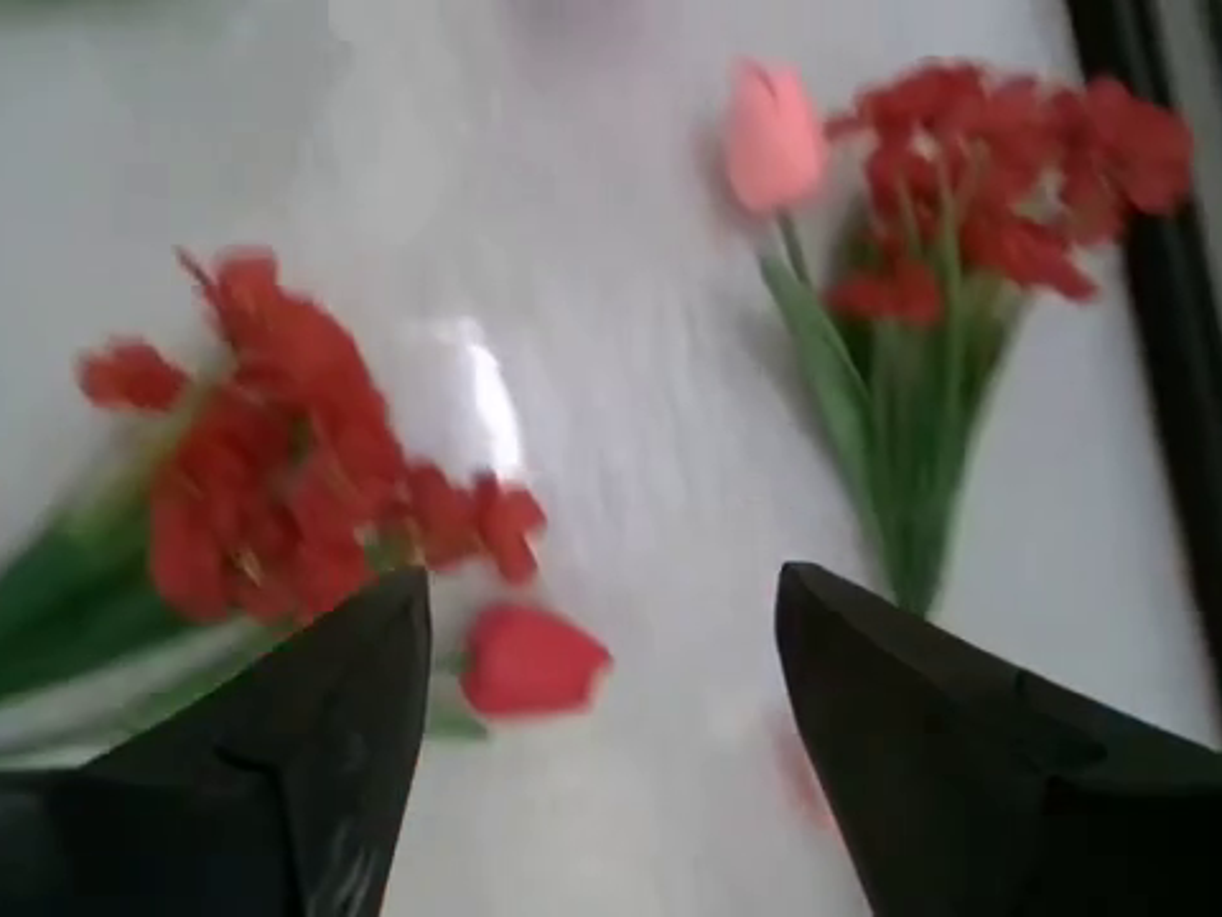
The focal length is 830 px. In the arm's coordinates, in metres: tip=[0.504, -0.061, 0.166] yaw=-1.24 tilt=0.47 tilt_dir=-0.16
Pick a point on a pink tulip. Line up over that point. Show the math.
Pink tulip: at (772, 133)
Going straight down, the gripper lands at: (442, 545)
Error right in the picture ≈ 0.102 m
Error up in the picture ≈ 0.134 m
Picture right, in the arm's axes = (cos(yaw), sin(yaw)) = (cos(-1.24), sin(-1.24)) = (0.325, -0.946)
Picture up, in the arm's axes = (-sin(yaw), cos(yaw)) = (0.946, 0.325)
Move = error right · picture right + error up · picture up = 0.102 · (0.325, -0.946) + 0.134 · (0.946, 0.325) = (0.160, -0.053) m
New position = tip + move = (0.504, -0.061) + (0.160, -0.053) = (0.664, -0.114) m
Length of the move = √(0.160² + (-0.053)²) = 0.169 m
Already lined up (within 0.02 m)? 0.169 ≥ 0.02, so no
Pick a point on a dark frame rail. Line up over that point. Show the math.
Dark frame rail: at (1179, 383)
Going straight down, the gripper lands at: (442, 545)
Error right in the picture ≈ 0.293 m
Error up in the picture ≈ 0.062 m
Picture right, in the arm's axes = (cos(yaw), sin(yaw)) = (cos(-1.24), sin(-1.24)) = (0.325, -0.946)
Picture up, in the arm's axes = (-sin(yaw), cos(yaw)) = (0.946, 0.325)
Move = error right · picture right + error up · picture up = 0.293 · (0.325, -0.946) + 0.062 · (0.946, 0.325) = (0.154, -0.257) m
New position = tip + move = (0.504, -0.061) + (0.154, -0.257) = (0.658, -0.318) m
Length of the move = √(0.154² + (-0.257)²) = 0.300 m
Already lined up (within 0.02 m)? 0.300 ≥ 0.02, so no
